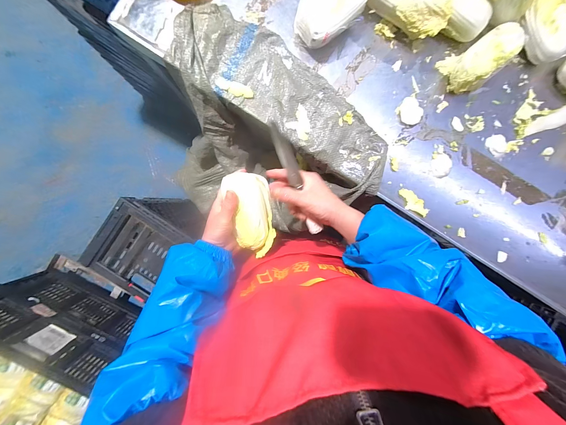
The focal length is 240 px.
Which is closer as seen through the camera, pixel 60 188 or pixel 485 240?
pixel 485 240

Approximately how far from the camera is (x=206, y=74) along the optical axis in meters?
0.453

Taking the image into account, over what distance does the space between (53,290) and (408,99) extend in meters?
1.425

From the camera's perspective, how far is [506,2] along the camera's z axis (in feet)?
1.351

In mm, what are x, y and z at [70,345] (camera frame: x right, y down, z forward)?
(-739, 462, 831)

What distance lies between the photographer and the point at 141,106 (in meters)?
1.105

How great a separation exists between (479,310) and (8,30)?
1793 millimetres

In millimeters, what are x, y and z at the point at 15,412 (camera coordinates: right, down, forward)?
(-855, 640, 765)

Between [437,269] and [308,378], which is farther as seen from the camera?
[437,269]

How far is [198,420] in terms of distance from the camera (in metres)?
0.165

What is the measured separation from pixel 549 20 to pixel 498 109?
15.0 centimetres

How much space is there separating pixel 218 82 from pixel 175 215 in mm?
484

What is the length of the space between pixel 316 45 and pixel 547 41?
1.394 feet

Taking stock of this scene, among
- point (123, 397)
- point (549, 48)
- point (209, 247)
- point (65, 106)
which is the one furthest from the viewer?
point (65, 106)

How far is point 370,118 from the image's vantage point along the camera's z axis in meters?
0.484

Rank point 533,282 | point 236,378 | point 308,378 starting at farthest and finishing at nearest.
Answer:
1. point 533,282
2. point 236,378
3. point 308,378

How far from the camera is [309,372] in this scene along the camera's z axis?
172 mm

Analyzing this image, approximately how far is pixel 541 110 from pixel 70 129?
1.669 m

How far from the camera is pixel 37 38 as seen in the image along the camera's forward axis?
102.7 centimetres

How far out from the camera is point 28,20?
3.297ft

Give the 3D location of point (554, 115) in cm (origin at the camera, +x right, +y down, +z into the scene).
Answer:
(55.2, -19.8, 48.7)

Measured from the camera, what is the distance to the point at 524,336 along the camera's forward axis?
0.234m

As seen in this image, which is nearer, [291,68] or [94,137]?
[291,68]
